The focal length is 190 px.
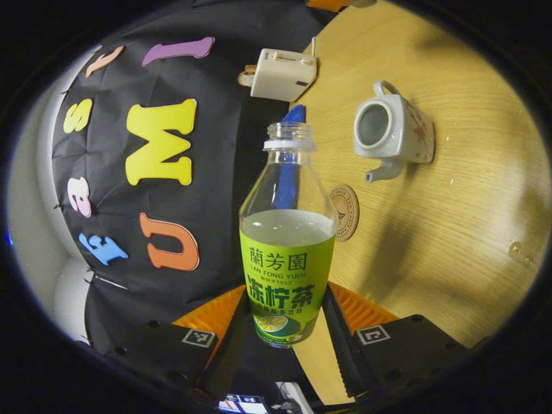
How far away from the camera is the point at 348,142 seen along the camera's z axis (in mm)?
264

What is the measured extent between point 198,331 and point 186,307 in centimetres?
93.9

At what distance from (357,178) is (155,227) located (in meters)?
0.749

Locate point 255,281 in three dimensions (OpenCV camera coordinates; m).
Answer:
(-0.013, 0.050, 0.100)

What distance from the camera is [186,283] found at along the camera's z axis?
73.0 cm

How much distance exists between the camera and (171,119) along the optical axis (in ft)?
1.631

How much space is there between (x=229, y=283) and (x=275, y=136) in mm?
835

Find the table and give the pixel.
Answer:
(450, 241)

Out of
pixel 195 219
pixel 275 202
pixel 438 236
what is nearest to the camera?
pixel 275 202

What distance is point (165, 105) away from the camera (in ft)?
1.539

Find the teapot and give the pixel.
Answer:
[391,131]

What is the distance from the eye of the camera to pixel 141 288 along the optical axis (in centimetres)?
70.4

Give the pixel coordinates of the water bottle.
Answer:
[287, 230]

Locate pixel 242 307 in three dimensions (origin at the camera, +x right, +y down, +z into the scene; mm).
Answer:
(-24, 78, 107)

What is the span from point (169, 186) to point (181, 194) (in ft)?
0.198

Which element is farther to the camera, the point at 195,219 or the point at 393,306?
the point at 195,219

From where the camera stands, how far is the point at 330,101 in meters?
0.313

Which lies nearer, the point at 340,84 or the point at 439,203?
the point at 439,203

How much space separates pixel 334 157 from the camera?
1.006 feet

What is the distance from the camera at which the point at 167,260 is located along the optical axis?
0.692 meters
